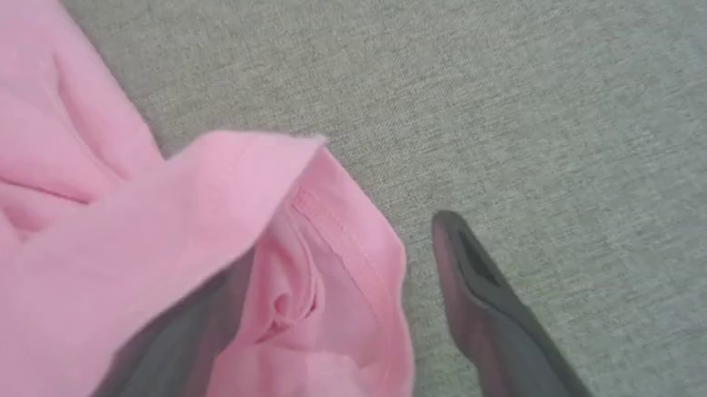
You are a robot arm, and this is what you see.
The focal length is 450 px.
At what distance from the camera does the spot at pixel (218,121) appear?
about 5.4 in

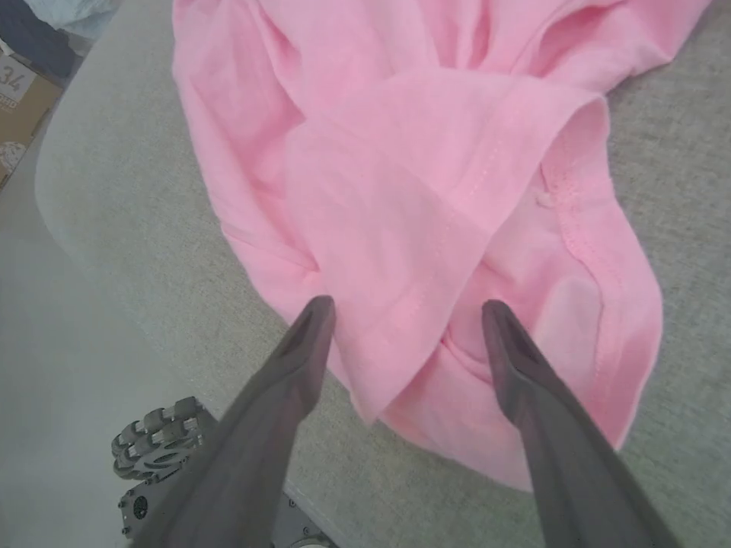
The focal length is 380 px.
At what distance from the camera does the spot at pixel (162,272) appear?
about 8.2 in

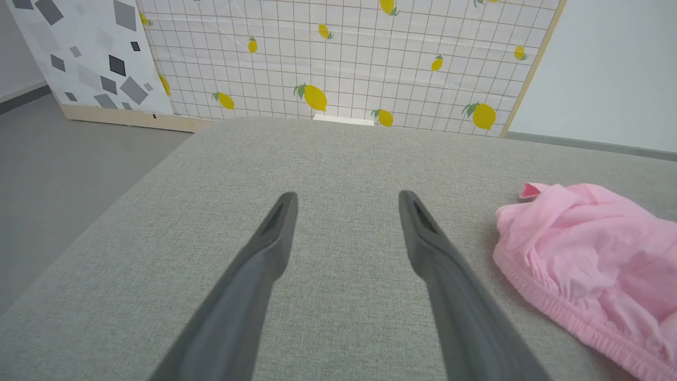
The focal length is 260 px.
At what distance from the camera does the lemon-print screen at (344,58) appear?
about 30.9 in

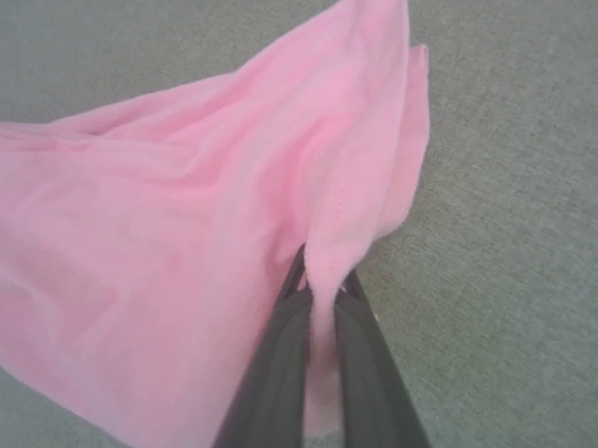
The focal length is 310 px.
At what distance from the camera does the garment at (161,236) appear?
about 6.5 in

